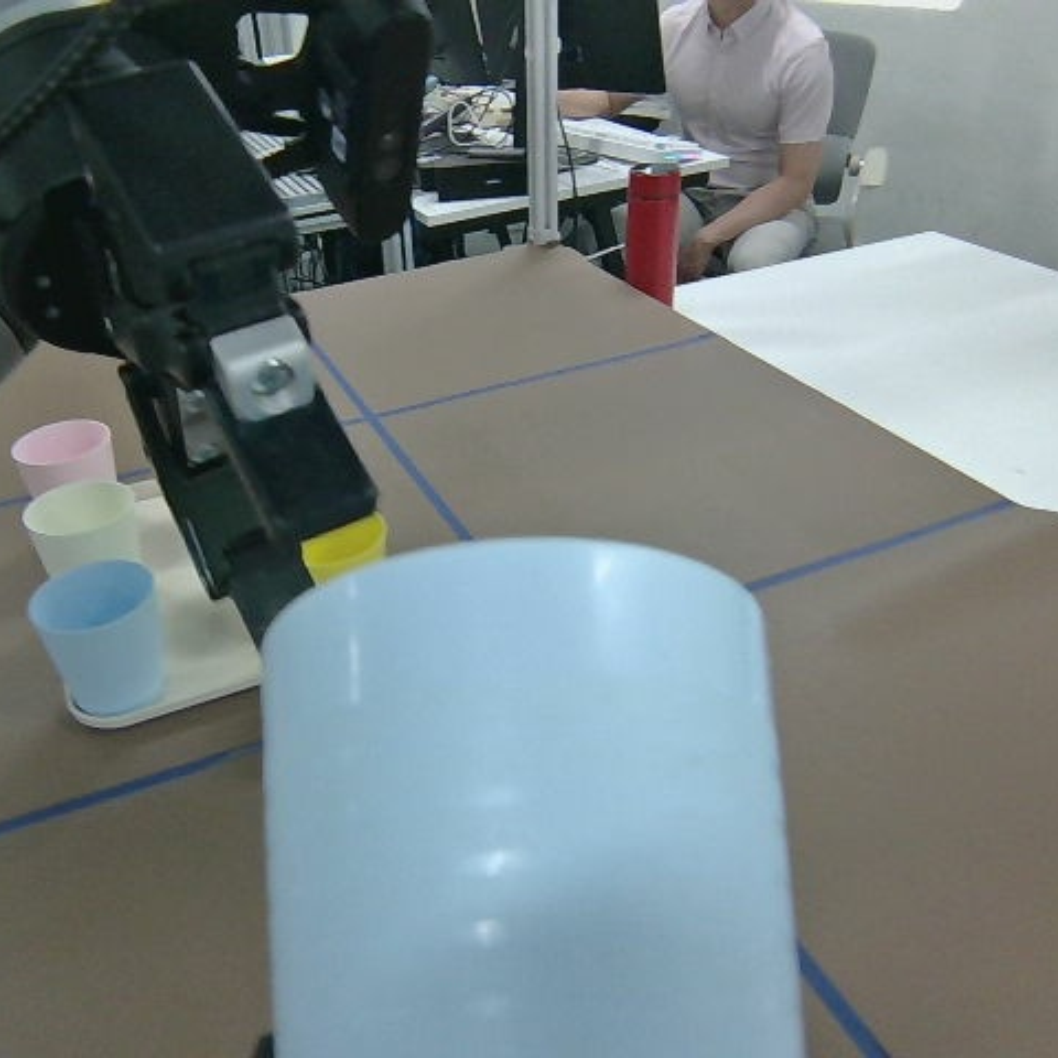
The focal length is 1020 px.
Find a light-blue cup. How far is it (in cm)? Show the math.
Pixel: (93, 616)
Opposite edges: (86, 566), (111, 716)
Apparent size = sqrt((111 - 86)^2 + (716 - 566)^2) = 152 px
Actual size: about 9.9 cm
Depth = focal length * actual size / apparent size = 1020 * 9.9 / 152 = 66.4 cm
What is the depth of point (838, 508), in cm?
80.9
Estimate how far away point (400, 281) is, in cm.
135.2
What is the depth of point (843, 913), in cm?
50.3
